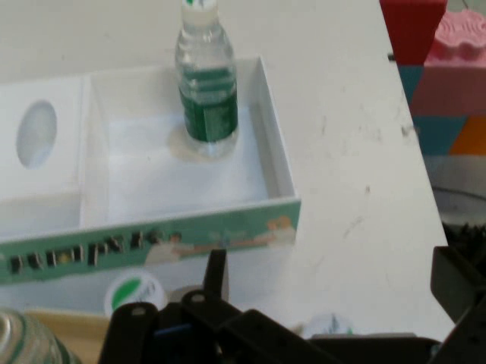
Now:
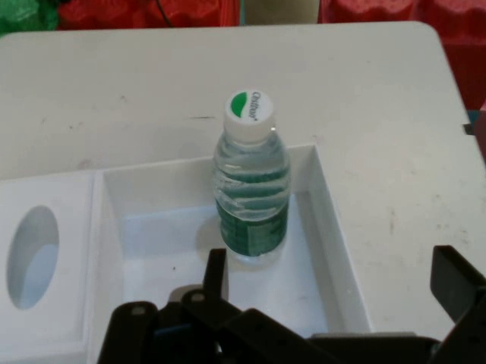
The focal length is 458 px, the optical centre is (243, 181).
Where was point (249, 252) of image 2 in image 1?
[207, 139]
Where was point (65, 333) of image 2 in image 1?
[63, 180]
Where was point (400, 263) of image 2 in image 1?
[328, 154]
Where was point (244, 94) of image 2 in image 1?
out of view
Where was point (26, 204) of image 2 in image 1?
[29, 99]
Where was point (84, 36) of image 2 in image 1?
out of view
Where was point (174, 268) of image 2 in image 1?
[149, 158]
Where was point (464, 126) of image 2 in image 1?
[388, 55]
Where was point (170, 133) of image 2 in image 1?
[146, 63]
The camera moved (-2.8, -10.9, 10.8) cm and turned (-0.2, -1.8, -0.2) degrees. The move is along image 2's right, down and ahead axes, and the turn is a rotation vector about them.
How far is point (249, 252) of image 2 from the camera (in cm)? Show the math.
Same point in image 1: (207, 139)
Lens distortion: small
Corrected for the turn = (207, 139) rotated by (0.2, 1.8, 0.2) degrees = (222, 137)
Shift in y = 137 - 252 = -115 px
Pixels from centre = 137 - 181 = -44 px
Depth = (focal length · move down - pixels from centre · move ahead) / shift = (458 · (-10.9) - (-44) · 10.8) / (-115) = (-4992.2 - (-475.2)) / (-115) = -4517 / (-115) = 39.3 cm
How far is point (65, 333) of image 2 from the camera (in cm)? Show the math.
Same point in image 1: (63, 180)
Lens distortion: small
Corrected for the turn = (63, 180) rotated by (0.2, 1.8, 0.2) degrees = (79, 178)
Shift in y = 178 - 333 = -155 px
Pixels from centre = 178 - 181 = -3 px
Depth = (focal length · move down - pixels from centre · move ahead) / shift = (458 · (-10.9) - (-3) · 10.8) / (-155) = (-4992.2 - (-32.4)) / (-155) = -4959.8 / (-155) = 32.0 cm
